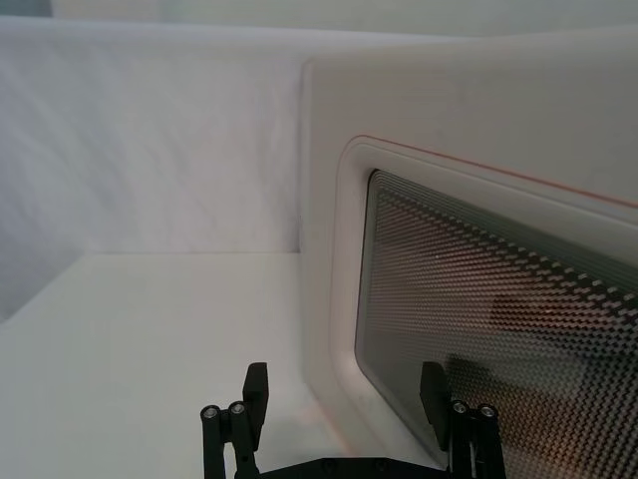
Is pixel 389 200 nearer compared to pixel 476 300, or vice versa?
pixel 476 300

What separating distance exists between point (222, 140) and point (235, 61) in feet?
0.315

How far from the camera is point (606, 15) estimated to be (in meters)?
0.591

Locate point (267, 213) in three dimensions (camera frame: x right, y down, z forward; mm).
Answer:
(-77, -37, 553)

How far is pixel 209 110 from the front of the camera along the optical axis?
0.490 metres

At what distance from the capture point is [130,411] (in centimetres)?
29.3

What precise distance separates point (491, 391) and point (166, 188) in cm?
47.0

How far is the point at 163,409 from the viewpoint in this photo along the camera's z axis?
29.6cm

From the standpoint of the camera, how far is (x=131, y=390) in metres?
0.312

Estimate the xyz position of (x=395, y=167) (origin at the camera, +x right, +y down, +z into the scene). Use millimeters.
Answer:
(34, -34, 188)

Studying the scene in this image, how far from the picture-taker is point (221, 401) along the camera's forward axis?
1.001 ft

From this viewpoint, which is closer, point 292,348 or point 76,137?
point 292,348

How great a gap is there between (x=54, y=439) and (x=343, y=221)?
24.7cm

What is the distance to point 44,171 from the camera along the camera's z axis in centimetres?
49.5

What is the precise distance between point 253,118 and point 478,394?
0.422 meters

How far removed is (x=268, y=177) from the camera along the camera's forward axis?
532 millimetres

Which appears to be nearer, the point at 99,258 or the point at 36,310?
the point at 36,310
